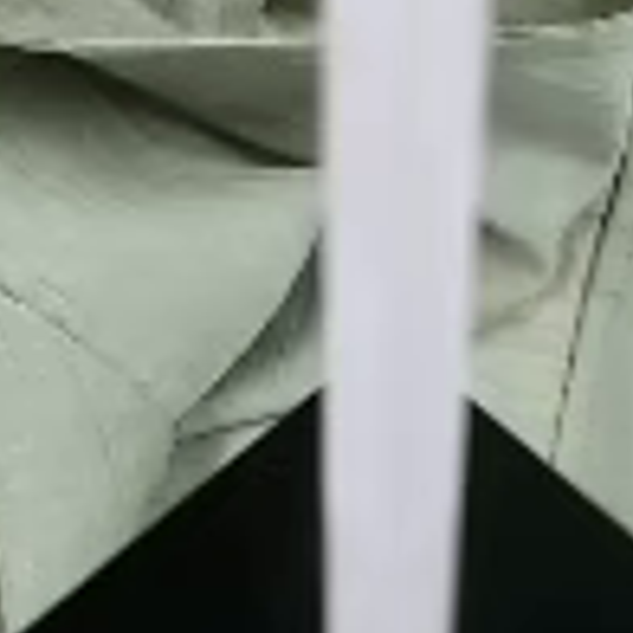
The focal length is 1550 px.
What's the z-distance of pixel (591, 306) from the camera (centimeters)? 29.1
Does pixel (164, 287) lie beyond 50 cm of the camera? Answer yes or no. No.
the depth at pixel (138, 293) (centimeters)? 25.2
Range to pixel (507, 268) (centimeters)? 28.7
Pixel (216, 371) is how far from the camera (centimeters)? 25.9
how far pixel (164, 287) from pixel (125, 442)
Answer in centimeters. 2.6
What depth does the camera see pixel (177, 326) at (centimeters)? 25.4
